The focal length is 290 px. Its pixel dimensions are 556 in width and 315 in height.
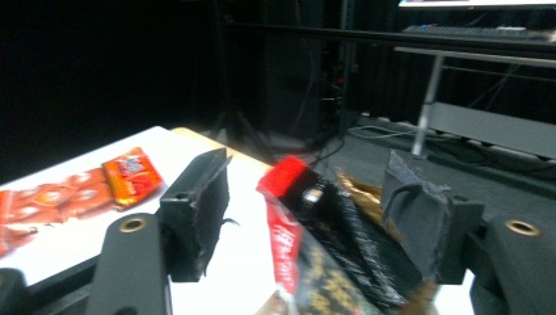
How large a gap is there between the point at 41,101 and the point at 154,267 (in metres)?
1.353

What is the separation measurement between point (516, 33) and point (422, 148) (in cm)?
70.8

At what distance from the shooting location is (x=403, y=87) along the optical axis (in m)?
2.020

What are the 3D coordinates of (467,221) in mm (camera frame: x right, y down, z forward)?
(45, 15, 67)

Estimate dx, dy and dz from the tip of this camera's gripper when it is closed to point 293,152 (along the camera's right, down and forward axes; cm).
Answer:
(9.2, -3.3, 172.9)

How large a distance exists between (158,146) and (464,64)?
62.62 inches

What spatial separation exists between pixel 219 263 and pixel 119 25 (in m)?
1.212

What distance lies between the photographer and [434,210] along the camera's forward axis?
0.236 feet

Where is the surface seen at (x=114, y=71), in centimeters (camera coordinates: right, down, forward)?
(-70.9, -37.2, 123.5)

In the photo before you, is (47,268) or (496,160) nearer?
(47,268)

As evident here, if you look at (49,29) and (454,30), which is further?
(454,30)

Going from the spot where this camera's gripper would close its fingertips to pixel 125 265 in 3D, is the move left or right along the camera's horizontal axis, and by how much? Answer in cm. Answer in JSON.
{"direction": "left", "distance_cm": 3.8}

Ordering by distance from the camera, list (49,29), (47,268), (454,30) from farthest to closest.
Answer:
(454,30) → (49,29) → (47,268)

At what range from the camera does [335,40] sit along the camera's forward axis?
1.096 meters

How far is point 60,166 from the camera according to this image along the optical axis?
0.606 meters

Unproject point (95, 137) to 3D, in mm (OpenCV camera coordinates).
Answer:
(-808, -88, 1255)

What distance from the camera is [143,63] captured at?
1.329m

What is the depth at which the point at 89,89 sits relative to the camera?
118.2cm

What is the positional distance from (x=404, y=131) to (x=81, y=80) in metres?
1.925

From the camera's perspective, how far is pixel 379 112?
2.217m

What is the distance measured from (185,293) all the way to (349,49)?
56.43 inches

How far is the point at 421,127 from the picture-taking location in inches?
61.80

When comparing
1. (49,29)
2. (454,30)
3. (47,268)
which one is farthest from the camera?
(454,30)

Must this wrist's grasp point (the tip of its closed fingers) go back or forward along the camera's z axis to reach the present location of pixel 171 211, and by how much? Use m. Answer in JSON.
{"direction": "back", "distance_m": 0.044}

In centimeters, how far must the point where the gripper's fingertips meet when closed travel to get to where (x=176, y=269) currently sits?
5.7

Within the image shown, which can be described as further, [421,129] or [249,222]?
[421,129]

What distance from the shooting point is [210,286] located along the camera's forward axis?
35.3 centimetres
